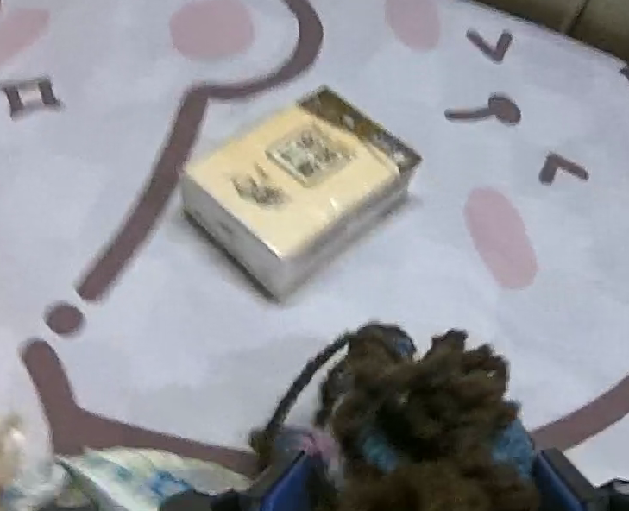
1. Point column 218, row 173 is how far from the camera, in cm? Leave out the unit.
22.3
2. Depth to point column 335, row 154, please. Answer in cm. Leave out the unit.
23.2
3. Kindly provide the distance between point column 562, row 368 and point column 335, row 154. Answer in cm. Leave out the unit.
11.8
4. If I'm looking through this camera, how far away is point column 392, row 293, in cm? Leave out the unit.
23.1
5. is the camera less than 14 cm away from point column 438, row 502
yes
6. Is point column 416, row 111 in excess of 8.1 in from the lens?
yes
